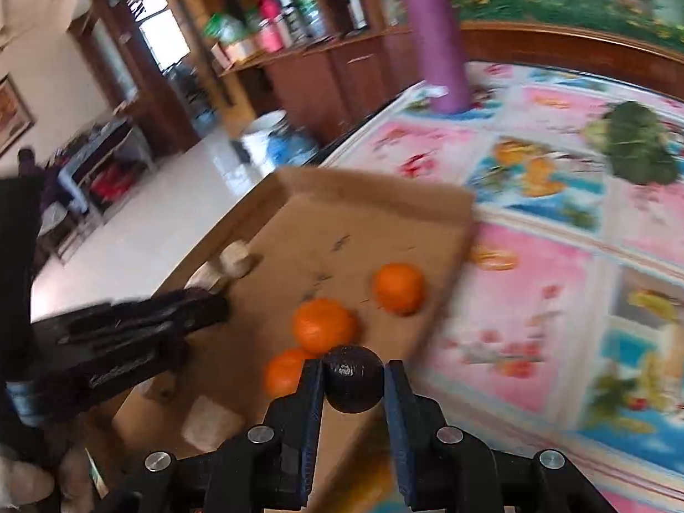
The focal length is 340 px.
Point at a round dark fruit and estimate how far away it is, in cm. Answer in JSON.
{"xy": [353, 379], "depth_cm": 11.3}
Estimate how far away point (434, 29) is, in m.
0.308
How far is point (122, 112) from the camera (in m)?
3.121
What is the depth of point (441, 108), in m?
0.387
